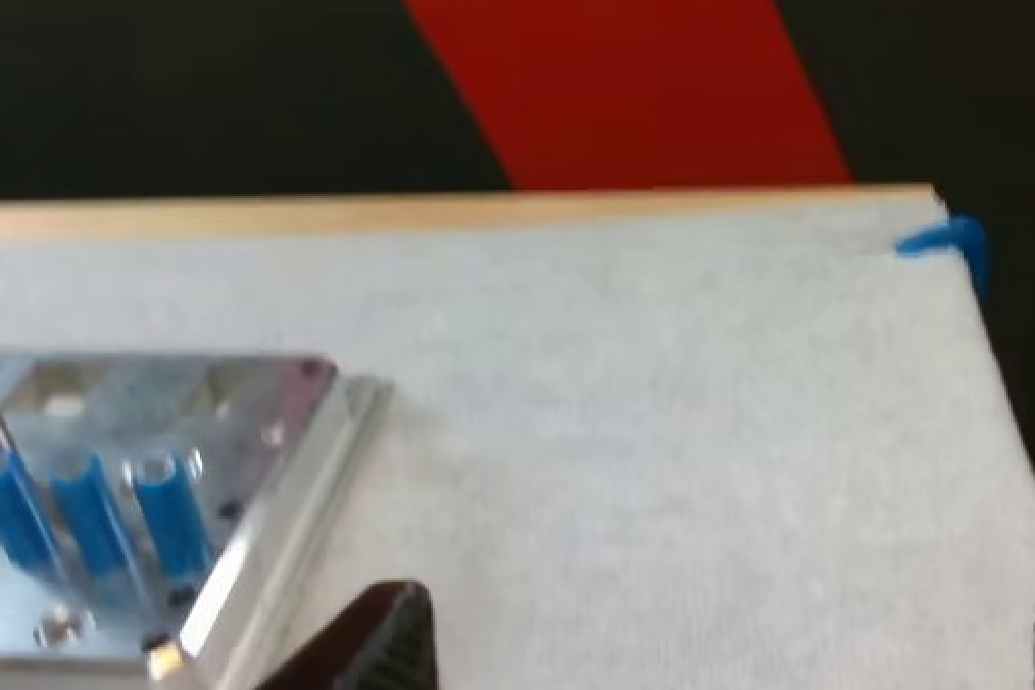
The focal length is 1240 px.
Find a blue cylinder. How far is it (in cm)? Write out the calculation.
Pixel: (160, 482)
Edges: (153, 459), (192, 576)
Size in the image = √((192 - 153)² + (576 - 459)²) = 123 px
Physical size ≈ 4.6 cm
Depth = focal length × physical size / size in the image = 1240 × 4.6 / 123 = 46.4 cm
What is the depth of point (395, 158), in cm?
117.1
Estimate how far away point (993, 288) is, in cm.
123.1
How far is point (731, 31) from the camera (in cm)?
108.3
